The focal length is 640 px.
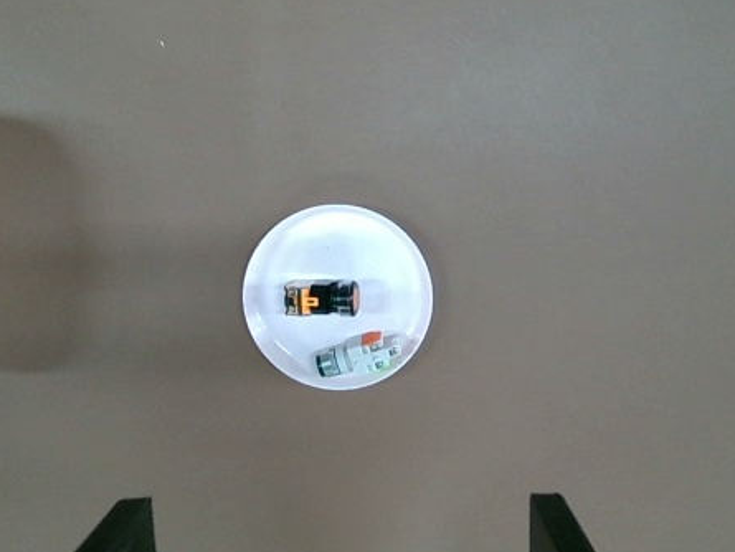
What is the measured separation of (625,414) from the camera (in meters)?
0.651

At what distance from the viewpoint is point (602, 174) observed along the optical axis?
608 mm

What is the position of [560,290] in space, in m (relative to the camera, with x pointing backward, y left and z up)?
(-0.630, -0.192, -0.014)

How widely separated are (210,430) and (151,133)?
30.7 cm

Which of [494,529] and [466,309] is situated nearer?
[466,309]

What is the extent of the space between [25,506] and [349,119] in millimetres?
540

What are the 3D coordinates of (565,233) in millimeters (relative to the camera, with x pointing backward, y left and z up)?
(-620, -194, 41)

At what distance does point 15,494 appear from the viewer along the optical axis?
2.279 ft

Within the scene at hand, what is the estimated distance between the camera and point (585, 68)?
590mm

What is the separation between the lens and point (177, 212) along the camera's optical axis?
0.632 metres

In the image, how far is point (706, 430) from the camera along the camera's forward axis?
0.650 metres

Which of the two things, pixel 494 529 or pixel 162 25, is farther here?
pixel 494 529

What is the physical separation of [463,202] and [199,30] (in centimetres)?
29.7

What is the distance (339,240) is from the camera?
62.6cm

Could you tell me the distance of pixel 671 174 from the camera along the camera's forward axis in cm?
60.5

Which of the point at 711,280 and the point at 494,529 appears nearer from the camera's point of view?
the point at 711,280

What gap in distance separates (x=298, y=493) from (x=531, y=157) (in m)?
0.421

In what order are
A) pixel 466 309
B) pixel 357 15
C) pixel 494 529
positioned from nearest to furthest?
pixel 357 15 < pixel 466 309 < pixel 494 529

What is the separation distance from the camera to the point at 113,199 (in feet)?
2.074

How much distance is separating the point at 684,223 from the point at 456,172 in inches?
9.00

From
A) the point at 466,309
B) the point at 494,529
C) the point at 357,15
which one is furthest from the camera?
the point at 494,529

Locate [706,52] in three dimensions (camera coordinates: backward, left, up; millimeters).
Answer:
(-583, -315, 209)

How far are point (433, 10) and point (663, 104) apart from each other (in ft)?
0.766
